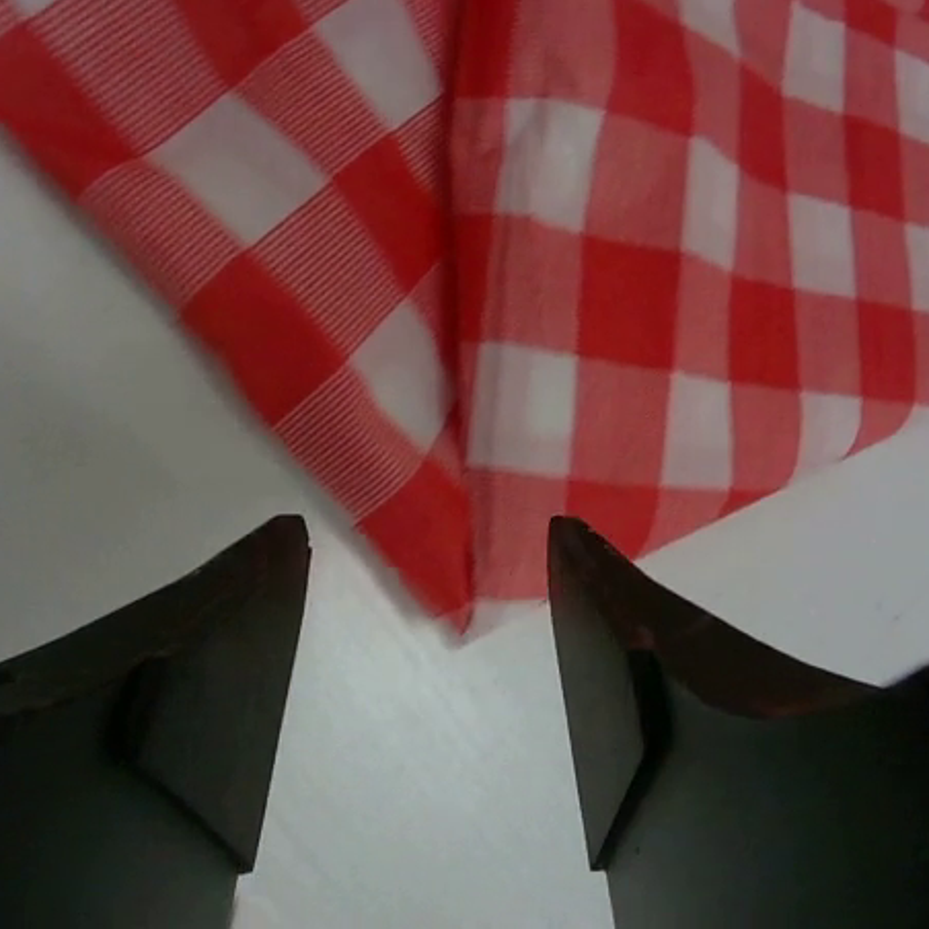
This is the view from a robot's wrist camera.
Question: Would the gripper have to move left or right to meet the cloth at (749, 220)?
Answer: right

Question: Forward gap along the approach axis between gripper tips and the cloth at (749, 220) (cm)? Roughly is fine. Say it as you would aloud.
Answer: twelve centimetres

